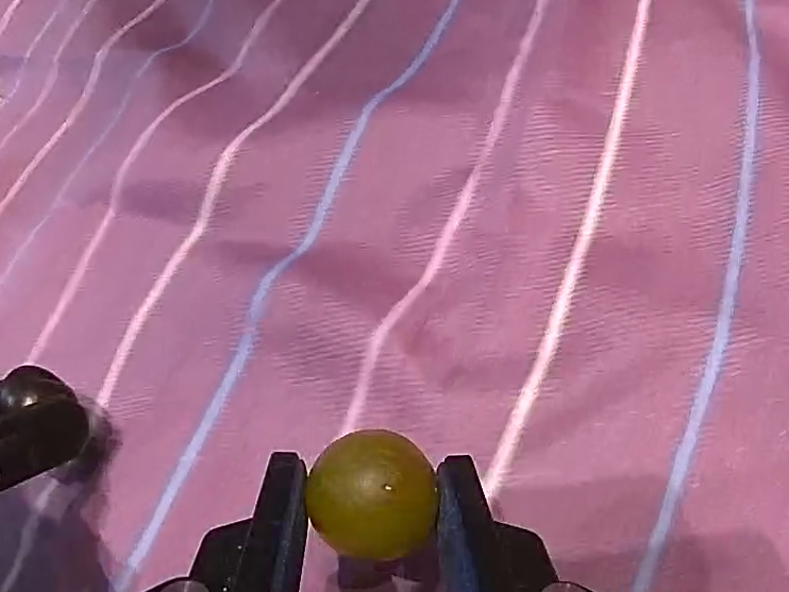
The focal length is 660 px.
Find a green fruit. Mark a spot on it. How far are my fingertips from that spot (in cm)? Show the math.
Where the fingertips would meet: at (370, 483), depth: about 12.9 cm
Green fruit: at (371, 497), depth: about 11.2 cm
Ahead = object depth - fingertip depth = 11.2 - 12.9 = -1.7 cm
Right of the fingertips: about 0.0 cm
Down from the fingertips: about -0.2 cm
Straight-line distance = sqrt(ahead^2 + right^2 + down^2) = sqrt((-1.7)^2 + 0.0^2 + (-0.2)^2) = 1.7 cm
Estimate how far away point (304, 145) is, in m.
0.228
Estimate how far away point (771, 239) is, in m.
0.160
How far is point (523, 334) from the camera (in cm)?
17.0
